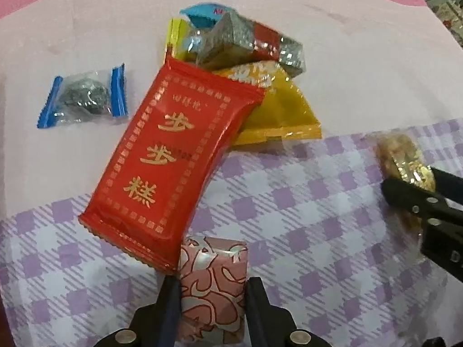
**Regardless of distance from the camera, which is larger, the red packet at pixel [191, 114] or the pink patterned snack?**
The red packet

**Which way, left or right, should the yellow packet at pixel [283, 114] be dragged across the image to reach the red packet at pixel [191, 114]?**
Left

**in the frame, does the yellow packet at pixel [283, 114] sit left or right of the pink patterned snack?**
Right

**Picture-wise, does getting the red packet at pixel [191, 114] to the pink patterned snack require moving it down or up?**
Down

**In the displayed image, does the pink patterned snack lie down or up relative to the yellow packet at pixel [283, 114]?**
Down

